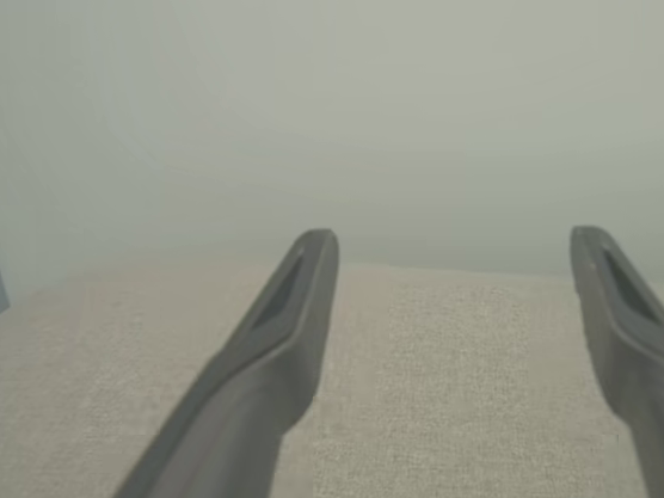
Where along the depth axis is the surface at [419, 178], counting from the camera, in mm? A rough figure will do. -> 688
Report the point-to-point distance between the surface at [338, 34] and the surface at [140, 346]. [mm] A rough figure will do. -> 391
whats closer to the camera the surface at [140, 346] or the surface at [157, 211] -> surface at [140, 346]
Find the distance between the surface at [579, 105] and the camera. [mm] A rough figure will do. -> 610
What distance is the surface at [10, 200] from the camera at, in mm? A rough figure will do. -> 804
